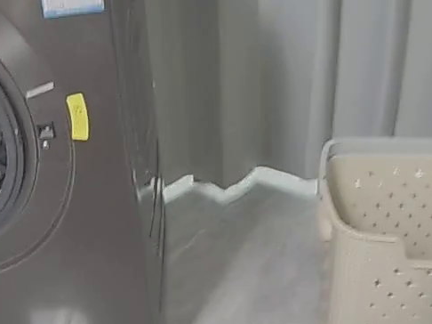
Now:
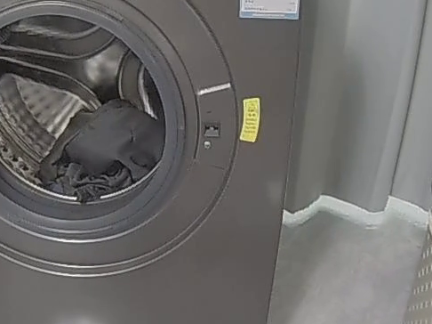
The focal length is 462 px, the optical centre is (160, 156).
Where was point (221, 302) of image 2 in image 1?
[101, 295]
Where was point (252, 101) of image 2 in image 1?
[76, 98]
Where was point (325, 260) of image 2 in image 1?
[253, 236]
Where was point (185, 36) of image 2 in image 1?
[1, 43]
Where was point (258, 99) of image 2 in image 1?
[81, 95]
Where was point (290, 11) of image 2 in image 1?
[94, 2]
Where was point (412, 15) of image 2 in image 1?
out of view
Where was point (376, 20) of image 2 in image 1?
out of view
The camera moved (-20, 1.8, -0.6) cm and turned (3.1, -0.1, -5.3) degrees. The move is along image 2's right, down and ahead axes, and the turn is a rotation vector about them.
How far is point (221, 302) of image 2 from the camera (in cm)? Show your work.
Match in image 1: (101, 295)
Lens distortion: too large to triangulate
Depth ~ 67.1 cm
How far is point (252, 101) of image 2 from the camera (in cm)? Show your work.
Match in image 1: (76, 98)
Lens distortion: small
Corrected for the turn = (76, 98) rotated by (-3.1, 0.1, 5.3) degrees = (82, 116)
Shift in x = 82 - 252 = -170 px
Pixels from centre = 82 - 160 = -78 px
Depth = (focal length * move right - pixels from centre * move ahead) / shift = (462 * (-20) - (-78) * (-0.6)) / (-170) = (-9240 - 46.8) / (-170) = -9286.8 / (-170) = 54.6 cm
